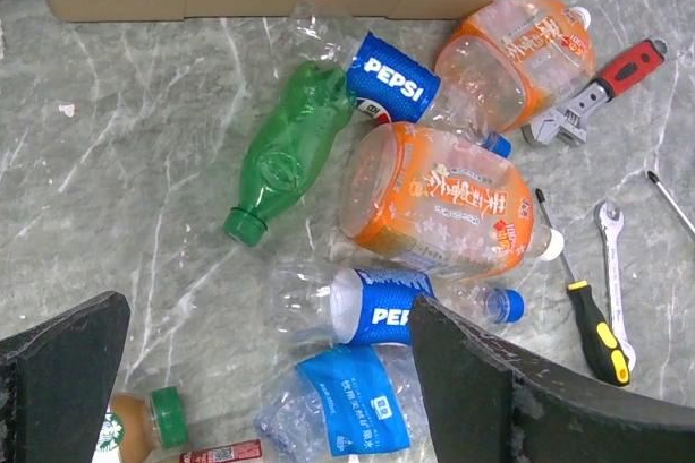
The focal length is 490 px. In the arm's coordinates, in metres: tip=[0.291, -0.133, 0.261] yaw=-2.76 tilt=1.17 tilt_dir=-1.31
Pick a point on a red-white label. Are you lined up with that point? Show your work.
Red-white label: at (246, 451)
Going straight down, the gripper lands at: (193, 346)
Error right in the picture ≈ 0.035 m
Error up in the picture ≈ -0.071 m
Picture right, in the arm's axes = (cos(yaw), sin(yaw)) = (cos(-2.76), sin(-2.76)) = (-0.928, -0.372)
Picture up, in the arm's axes = (-sin(yaw), cos(yaw)) = (0.372, -0.928)
Move = error right * picture right + error up * picture up = 0.035 * (-0.928, -0.372) + (-0.071) * (0.372, -0.928) = (-0.059, 0.053) m
Target = tip + move = (0.291, -0.133) + (-0.059, 0.053) = (0.232, -0.080) m
Distance to move = sqrt((-0.059)^2 + 0.053^2) = 0.079 m
Lined up (within 0.02 m)? 0.079 >= 0.02, so no
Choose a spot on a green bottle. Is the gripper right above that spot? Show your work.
Green bottle: at (289, 148)
Going straight down, the gripper lands at: (193, 346)
Error right in the picture ≈ 0.059 m
Error up in the picture ≈ 0.147 m
Picture right, in the arm's axes = (cos(yaw), sin(yaw)) = (cos(-2.76), sin(-2.76)) = (-0.928, -0.372)
Picture up, in the arm's axes = (-sin(yaw), cos(yaw)) = (0.372, -0.928)
Move = error right * picture right + error up * picture up = 0.059 * (-0.928, -0.372) + 0.147 * (0.372, -0.928) = (0.000, -0.158) m
Target = tip + move = (0.291, -0.133) + (0.000, -0.158) = (0.291, -0.291) m
Distance to move = sqrt(0.000^2 + (-0.158)^2) = 0.158 m
Lined up (within 0.02 m)? 0.158 >= 0.02, so no
